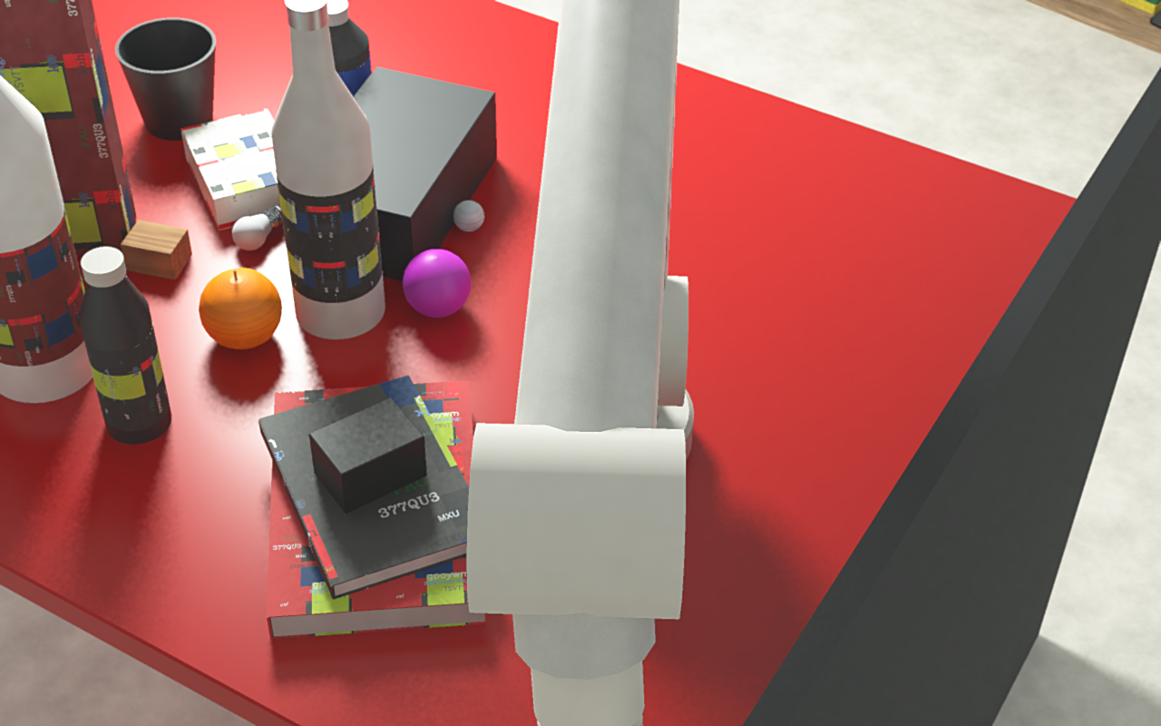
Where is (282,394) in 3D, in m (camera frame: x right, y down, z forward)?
(-0.233, 0.024, 1.377)

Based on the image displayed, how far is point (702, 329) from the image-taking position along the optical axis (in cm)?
147.5

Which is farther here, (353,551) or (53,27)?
(53,27)

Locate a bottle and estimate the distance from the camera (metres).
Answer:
(122,350), 1.304 metres

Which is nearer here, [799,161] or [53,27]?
[53,27]

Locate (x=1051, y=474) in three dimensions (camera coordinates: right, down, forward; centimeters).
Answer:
(40.9, 9.6, 152.7)

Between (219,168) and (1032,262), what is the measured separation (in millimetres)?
723

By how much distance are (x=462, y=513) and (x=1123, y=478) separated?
3.892ft

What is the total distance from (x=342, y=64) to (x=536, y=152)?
0.196m

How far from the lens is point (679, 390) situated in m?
1.277

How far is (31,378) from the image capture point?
138.5cm

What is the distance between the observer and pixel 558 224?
0.965m

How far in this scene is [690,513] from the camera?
4.353 ft

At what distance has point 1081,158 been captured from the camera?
2658mm

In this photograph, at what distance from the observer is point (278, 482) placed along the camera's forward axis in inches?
51.57

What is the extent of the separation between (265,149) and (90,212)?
173 millimetres

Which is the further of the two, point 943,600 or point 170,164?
point 170,164

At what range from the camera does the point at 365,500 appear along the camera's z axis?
1.271 m
